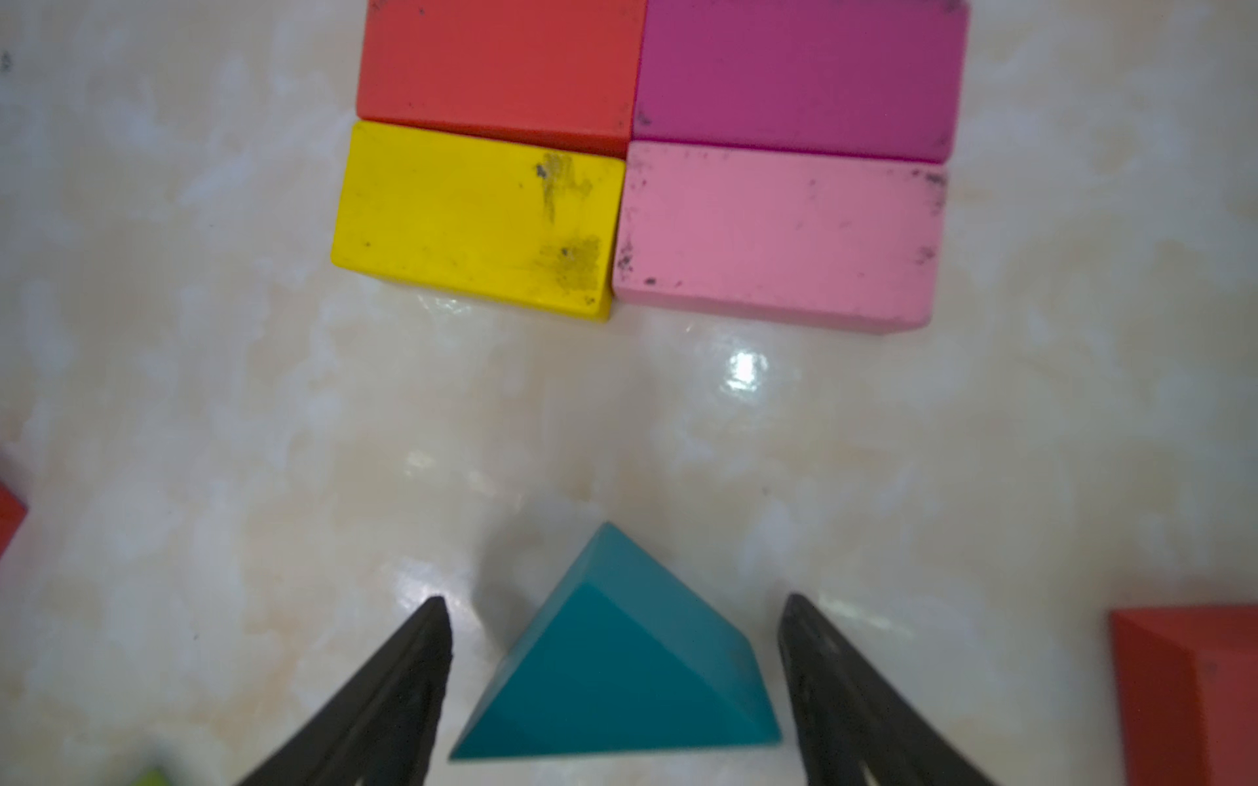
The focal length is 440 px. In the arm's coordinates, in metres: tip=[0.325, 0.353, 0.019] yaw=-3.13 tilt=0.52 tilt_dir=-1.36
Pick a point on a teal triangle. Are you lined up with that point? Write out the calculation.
Teal triangle: pixel (613, 667)
Spot straight below the gripper: (617, 628)
Error right in the image ≈ 0.002 m
Error up in the image ≈ 0.006 m (measured parallel to the ground, though from here the point appears below the landing spot)
Image right, in the arm's axes = (cos(yaw), sin(yaw)) = (cos(-3.13), sin(-3.13)) = (-1.000, -0.012)
Image up, in the arm's axes = (-sin(yaw), cos(yaw)) = (0.012, -1.000)
Move = error right × image right + error up × image up = 0.002 × (-1.000, -0.012) + 0.006 × (0.012, -1.000) = (-0.002, -0.006) m
Goal = tip + move = (0.325, 0.353) + (-0.002, -0.006) = (0.323, 0.347) m
Distance to move = √((-0.002)² + (-0.006)²) = 0.006 m
Lined up (within 0.02 m)? 0.006 < 0.02, so yes
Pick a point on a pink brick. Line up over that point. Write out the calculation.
Pink brick: pixel (776, 239)
Spot straight below the gripper: (617, 628)
Error right in the image ≈ 0.032 m
Error up in the image ≈ 0.075 m
Image right, in the arm's axes = (cos(yaw), sin(yaw)) = (cos(-3.13), sin(-3.13)) = (-1.000, -0.012)
Image up, in the arm's axes = (-sin(yaw), cos(yaw)) = (0.012, -1.000)
Move = error right × image right + error up × image up = 0.032 × (-1.000, -0.012) + 0.075 × (0.012, -1.000) = (-0.031, -0.075) m
Goal = tip + move = (0.325, 0.353) + (-0.031, -0.075) = (0.294, 0.278) m
Distance to move = √((-0.031)² + (-0.075)²) = 0.081 m
Lined up already (within 0.02 m)? 0.081 ≥ 0.02, so no
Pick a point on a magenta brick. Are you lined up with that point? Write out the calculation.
Magenta brick: pixel (795, 74)
Spot straight below the gripper: (617, 628)
Error right in the image ≈ 0.035 m
Error up in the image ≈ 0.105 m
Image right, in the arm's axes = (cos(yaw), sin(yaw)) = (cos(-3.13), sin(-3.13)) = (-1.000, -0.012)
Image up, in the arm's axes = (-sin(yaw), cos(yaw)) = (0.012, -1.000)
Move = error right × image right + error up × image up = 0.035 × (-1.000, -0.012) + 0.105 × (0.012, -1.000) = (-0.034, -0.105) m
Goal = tip + move = (0.325, 0.353) + (-0.034, -0.105) = (0.291, 0.248) m
Distance to move = √((-0.034)² + (-0.105)²) = 0.110 m
Lined up (within 0.02 m)? 0.110 ≥ 0.02, so no
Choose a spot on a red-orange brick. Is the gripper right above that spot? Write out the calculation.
Red-orange brick: pixel (501, 68)
Spot straight below the gripper: (617, 628)
Error right in the image ≈ -0.024 m
Error up in the image ≈ 0.110 m
Image right, in the arm's axes = (cos(yaw), sin(yaw)) = (cos(-3.13), sin(-3.13)) = (-1.000, -0.012)
Image up, in the arm's axes = (-sin(yaw), cos(yaw)) = (0.012, -1.000)
Move = error right × image right + error up × image up = -0.024 × (-1.000, -0.012) + 0.110 × (0.012, -1.000) = (0.025, -0.110) m
Goal = tip + move = (0.325, 0.353) + (0.025, -0.110) = (0.350, 0.243) m
Distance to move = √(0.025² + (-0.110)²) = 0.113 m
Lined up (within 0.02 m)? 0.113 ≥ 0.02, so no
